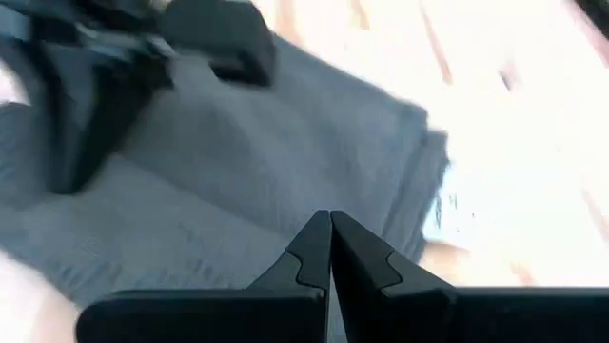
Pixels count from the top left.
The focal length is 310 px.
Relative to the camera, the spot at (51, 186) sits at a depth of 16 cm.
The range from the camera to the spot at (225, 264) is 15 cm.
In this photo, of the spot at (3, 115) and the spot at (207, 269), the one closer to the camera is the spot at (207, 269).
